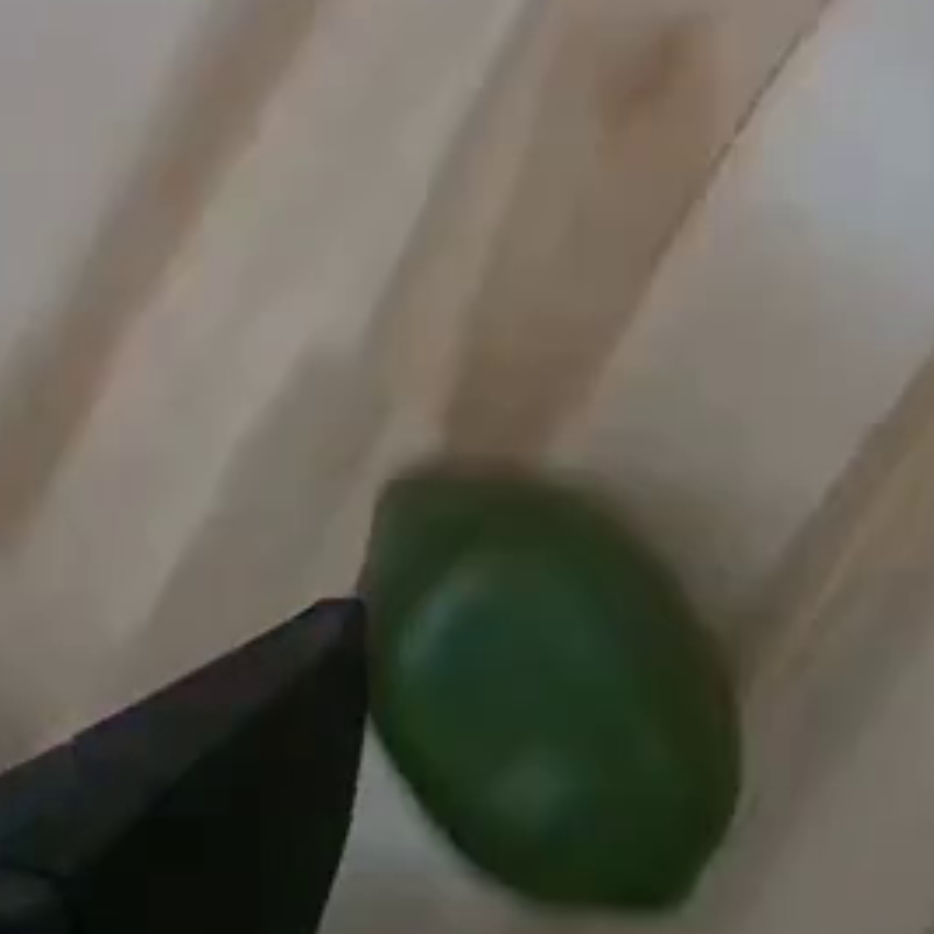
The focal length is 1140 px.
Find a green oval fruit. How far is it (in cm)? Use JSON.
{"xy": [550, 701], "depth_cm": 15.4}
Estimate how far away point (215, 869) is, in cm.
7.4
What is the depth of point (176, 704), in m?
0.081
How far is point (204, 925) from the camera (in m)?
0.074
